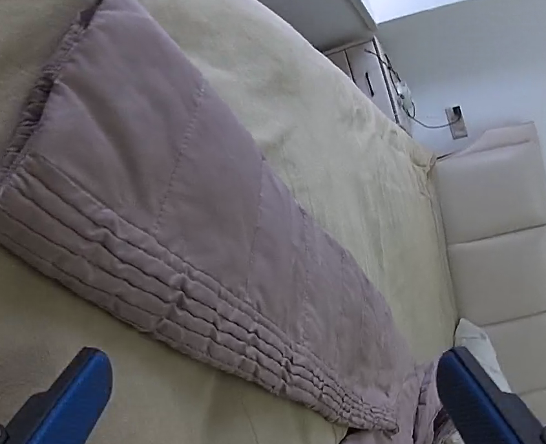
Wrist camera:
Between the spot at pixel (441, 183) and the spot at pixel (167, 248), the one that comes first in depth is the spot at pixel (167, 248).
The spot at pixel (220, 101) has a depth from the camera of 19.5 centimetres.
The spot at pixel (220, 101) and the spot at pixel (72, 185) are 9.9 centimetres apart.
